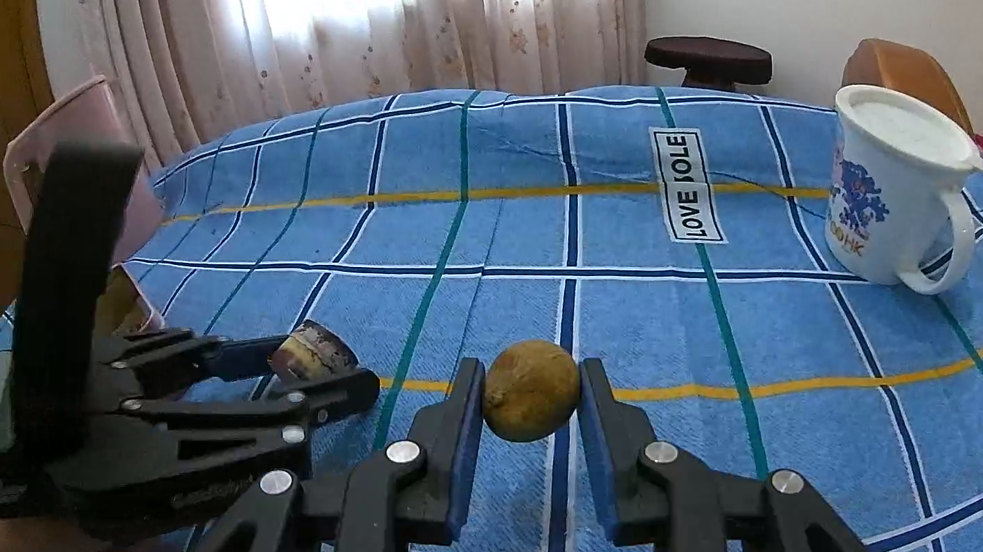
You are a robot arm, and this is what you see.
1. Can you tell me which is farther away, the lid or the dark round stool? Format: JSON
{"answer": "dark round stool"}
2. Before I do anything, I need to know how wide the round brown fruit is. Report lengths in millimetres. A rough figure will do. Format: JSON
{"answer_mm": 25}
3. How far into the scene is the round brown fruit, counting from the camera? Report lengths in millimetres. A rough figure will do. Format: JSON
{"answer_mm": 103}
